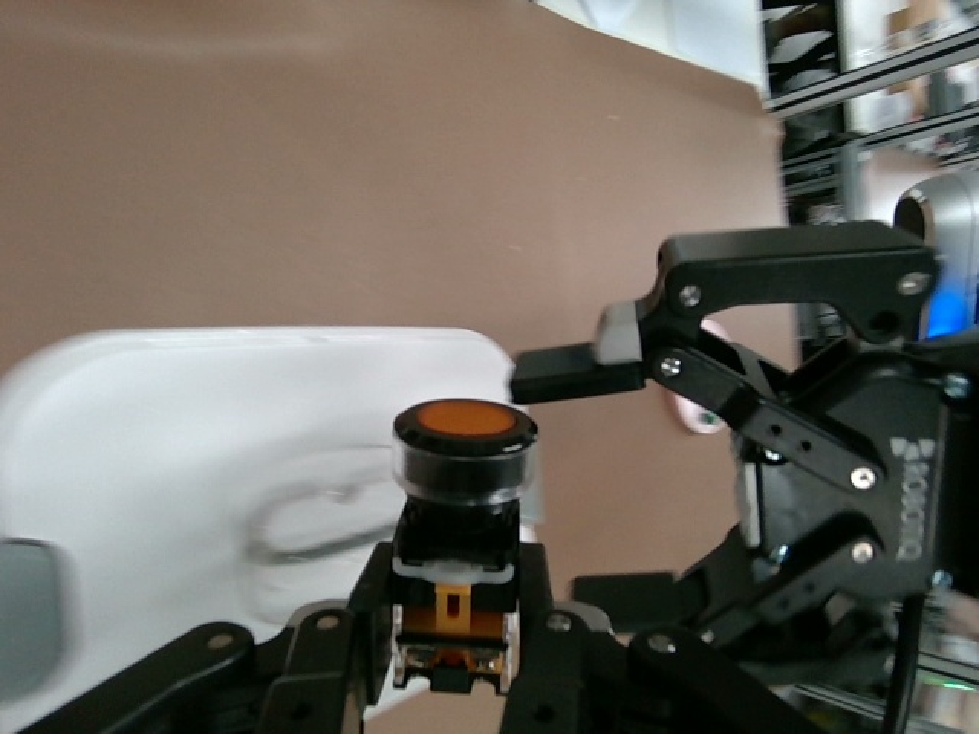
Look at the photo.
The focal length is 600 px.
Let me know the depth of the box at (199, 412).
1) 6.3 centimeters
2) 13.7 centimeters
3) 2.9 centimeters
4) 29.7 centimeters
4)
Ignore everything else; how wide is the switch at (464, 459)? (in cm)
2.8 centimeters.
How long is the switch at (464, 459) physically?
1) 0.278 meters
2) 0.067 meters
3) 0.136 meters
2)
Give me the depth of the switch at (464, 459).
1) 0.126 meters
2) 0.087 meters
1)
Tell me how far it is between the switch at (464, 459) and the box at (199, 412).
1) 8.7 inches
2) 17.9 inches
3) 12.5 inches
1)
